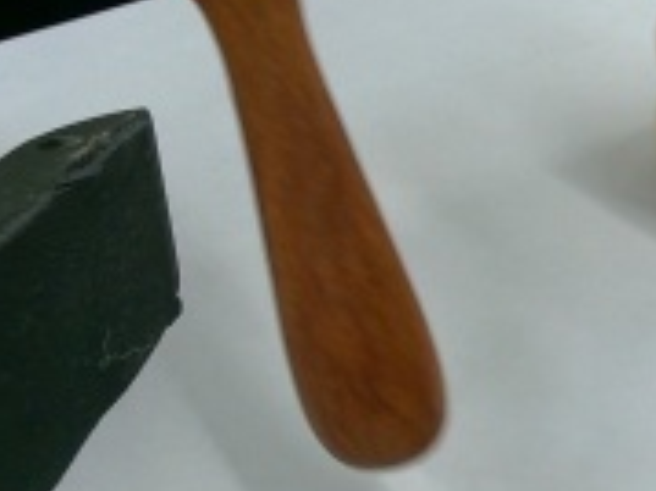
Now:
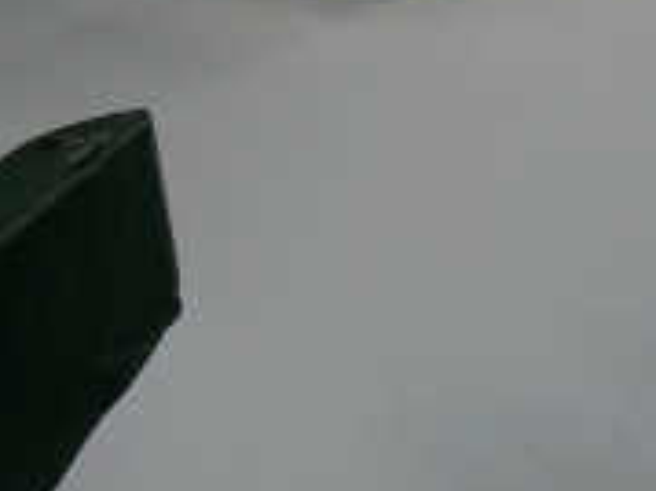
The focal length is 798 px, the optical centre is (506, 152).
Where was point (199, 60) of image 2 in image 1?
[556, 336]
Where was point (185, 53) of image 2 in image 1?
[532, 313]
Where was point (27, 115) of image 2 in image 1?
hidden
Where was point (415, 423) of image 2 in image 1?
out of view
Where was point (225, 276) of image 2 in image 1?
out of view
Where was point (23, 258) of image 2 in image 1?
on the gripper
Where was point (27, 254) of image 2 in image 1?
on the gripper
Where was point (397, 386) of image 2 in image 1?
out of view
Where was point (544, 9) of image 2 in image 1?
out of view
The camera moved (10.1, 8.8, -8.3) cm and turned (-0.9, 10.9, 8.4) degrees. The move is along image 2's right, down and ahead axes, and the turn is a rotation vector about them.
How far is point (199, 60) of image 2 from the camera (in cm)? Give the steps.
Match in image 1: (556, 336)
Lens distortion: small
Corrected for the turn = (556, 336) rotated by (0.9, -10.9, -8.4) degrees = (430, 325)
Disparity in y = 325 - 60 = 265 px
Pixels from centre = 325 - 152 = 173 px
Depth = (focal length · move down - pixels from centre · move ahead) / disparity = (798 · 8.8 - 173 · (-8.3)) / 265 = (7022.4 - (-1435.9)) / 265 = 8458.3 / 265 = 31.9 cm
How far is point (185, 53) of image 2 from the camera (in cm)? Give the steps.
Match in image 1: (532, 313)
Lens distortion: small
Corrected for the turn = (532, 313) rotated by (0.9, -10.9, -8.4) degrees = (402, 307)
Disparity in y = 307 - 53 = 254 px
Pixels from centre = 307 - 152 = 155 px
Depth = (focal length · move down - pixels from centre · move ahead) / disparity = (798 · 8.8 - 155 · (-8.3)) / 254 = (7022.4 - (-1286.5)) / 254 = 8308.9 / 254 = 32.7 cm
